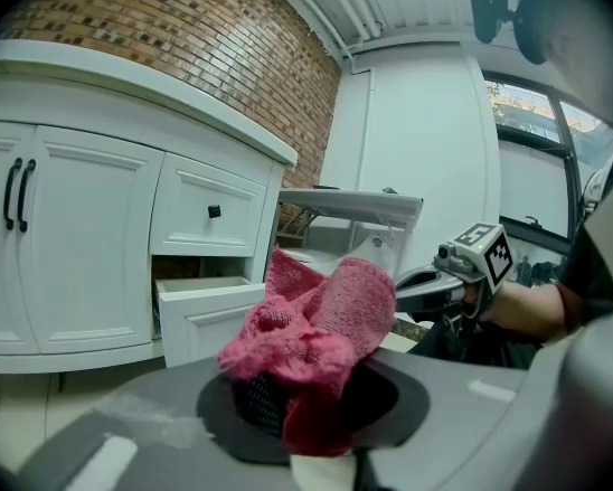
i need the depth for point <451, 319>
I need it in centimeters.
roughly 19.0 cm
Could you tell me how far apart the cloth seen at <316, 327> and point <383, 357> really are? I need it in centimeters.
roughly 3.9 cm
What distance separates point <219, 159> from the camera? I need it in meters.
roughly 0.371 m
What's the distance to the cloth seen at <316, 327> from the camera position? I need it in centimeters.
roughly 7.1 cm
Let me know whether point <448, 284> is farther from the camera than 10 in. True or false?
false
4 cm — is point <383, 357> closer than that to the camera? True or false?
false
